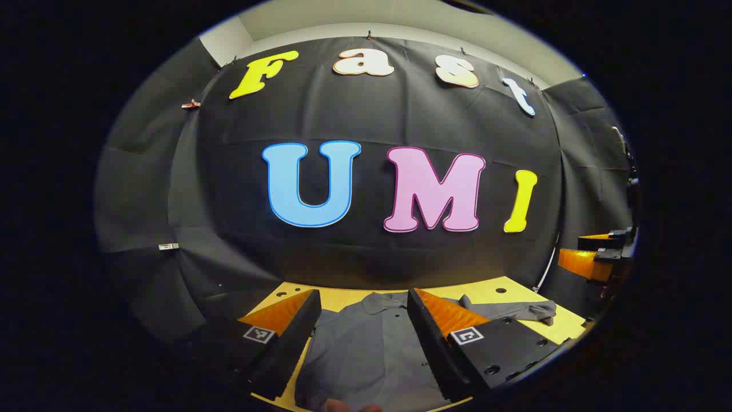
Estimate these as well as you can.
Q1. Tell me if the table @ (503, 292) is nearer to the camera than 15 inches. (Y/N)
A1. N

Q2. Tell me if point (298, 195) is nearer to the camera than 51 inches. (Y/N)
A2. Y

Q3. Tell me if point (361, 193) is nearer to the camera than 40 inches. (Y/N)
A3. Y

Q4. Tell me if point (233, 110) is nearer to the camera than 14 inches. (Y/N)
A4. N

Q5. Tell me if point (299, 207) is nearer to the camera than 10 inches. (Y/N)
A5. N

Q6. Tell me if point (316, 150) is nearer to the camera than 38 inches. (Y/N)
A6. Y

